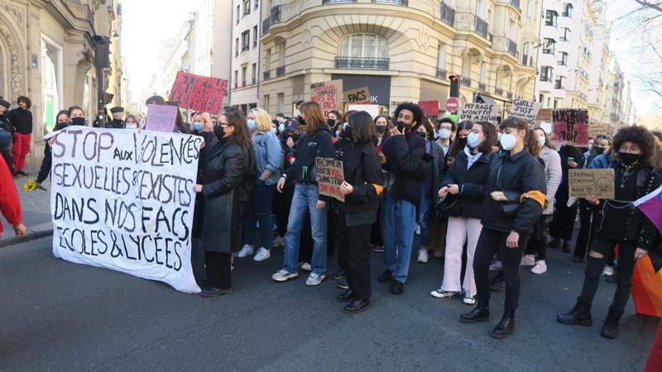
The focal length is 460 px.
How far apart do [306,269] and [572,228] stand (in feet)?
15.3

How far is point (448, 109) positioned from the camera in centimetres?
1694

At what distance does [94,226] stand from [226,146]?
6.44 ft

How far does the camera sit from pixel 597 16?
6425 cm

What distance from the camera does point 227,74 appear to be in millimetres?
42188

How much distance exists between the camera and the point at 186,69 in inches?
3041

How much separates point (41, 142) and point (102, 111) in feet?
7.48

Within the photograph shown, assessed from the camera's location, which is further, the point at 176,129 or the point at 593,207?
the point at 176,129

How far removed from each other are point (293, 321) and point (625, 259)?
3005mm

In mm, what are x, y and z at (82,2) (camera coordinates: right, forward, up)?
(-9206, 16938, 6786)

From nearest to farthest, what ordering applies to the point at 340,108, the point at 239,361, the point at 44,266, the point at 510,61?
1. the point at 239,361
2. the point at 44,266
3. the point at 340,108
4. the point at 510,61

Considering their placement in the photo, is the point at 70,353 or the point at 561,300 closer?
the point at 70,353

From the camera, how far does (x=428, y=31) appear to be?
24219 mm

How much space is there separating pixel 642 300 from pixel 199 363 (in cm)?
427

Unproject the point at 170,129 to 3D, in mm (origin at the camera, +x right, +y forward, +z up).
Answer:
(-1911, 5461, 677)

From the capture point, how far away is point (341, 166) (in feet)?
13.9

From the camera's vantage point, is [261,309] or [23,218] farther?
[23,218]

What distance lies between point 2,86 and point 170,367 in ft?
39.5

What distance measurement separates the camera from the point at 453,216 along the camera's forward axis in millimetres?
4805

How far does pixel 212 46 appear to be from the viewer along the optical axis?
44.0m

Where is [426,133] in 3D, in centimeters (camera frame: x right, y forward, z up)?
(130, 623, 72)

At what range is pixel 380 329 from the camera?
13.4 ft

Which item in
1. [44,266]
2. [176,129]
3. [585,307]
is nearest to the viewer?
[585,307]
